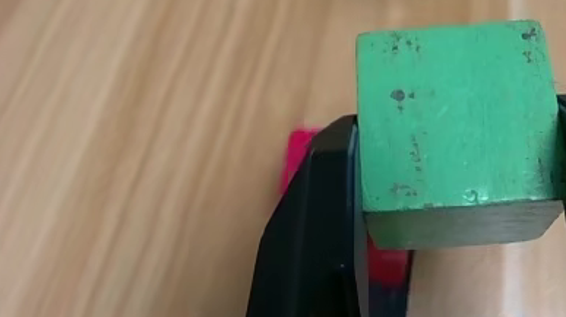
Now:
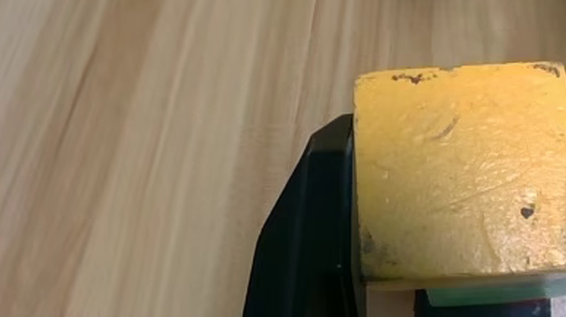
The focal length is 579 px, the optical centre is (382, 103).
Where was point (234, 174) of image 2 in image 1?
[95, 131]
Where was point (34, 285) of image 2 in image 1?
out of view
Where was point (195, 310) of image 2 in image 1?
[21, 270]
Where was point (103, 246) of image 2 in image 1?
out of view
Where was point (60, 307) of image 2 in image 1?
out of view
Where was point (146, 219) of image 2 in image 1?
out of view
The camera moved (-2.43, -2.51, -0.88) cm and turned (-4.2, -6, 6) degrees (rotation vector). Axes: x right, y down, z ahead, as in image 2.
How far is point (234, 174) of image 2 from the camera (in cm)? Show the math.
Match in image 1: (95, 131)
Lens distortion: small
Without the rotation = (95, 131) rotated by (4.2, 6, -6) degrees = (170, 114)
Disparity in x = 170 - 234 = -64 px
Pixels from centre = 170 - 382 = -212 px
Depth = (focal length * move right - pixels from centre * move ahead) / disparity = (579 * (-2.43) - (-212) * (-0.88)) / (-64) = (-1406.97 - 186.56) / (-64) = -1593.53 / (-64) = 24.9 cm
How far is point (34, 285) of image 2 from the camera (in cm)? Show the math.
Match in image 1: out of view, so can't triangulate
Depth by eye ~ 22.8 cm
